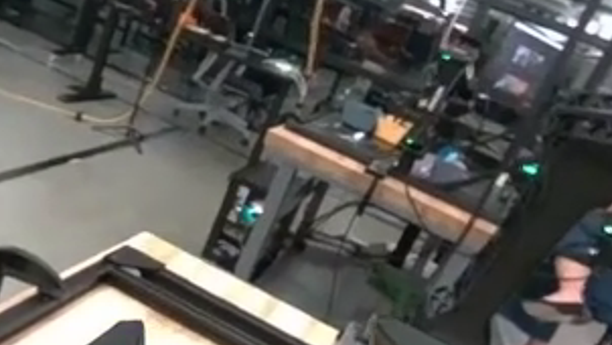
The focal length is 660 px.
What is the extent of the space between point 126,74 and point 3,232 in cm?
289.7

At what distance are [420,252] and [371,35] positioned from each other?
6.675 ft

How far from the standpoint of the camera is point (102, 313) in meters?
0.68

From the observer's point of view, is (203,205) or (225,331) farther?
(203,205)

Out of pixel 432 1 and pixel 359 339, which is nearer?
pixel 359 339

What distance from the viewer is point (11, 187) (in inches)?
111.79

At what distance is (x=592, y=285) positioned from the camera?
2.24 meters

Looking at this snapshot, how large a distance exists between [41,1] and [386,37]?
2.70 meters

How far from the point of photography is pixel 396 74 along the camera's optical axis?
4.89 meters

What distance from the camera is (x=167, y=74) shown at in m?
5.00

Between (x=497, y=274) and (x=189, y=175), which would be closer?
(x=497, y=274)

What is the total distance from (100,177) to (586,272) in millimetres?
2321

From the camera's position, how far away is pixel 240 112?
16.720 feet

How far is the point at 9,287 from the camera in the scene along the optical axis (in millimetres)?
650

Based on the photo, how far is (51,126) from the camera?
12.603 feet

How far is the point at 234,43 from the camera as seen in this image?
174.07 inches

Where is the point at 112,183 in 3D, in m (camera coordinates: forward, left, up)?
(3.423, 1.039, -0.056)

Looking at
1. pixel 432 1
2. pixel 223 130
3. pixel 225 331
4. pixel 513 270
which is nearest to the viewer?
pixel 513 270

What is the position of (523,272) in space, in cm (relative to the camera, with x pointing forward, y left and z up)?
(62.5, -19.3, -9.2)

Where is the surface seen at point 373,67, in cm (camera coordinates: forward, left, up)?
(488.6, -45.3, 72.8)

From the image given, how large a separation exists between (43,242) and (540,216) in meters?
2.29

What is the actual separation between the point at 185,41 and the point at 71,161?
4.763 ft

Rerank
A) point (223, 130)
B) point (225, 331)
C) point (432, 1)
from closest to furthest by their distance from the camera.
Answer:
1. point (225, 331)
2. point (432, 1)
3. point (223, 130)
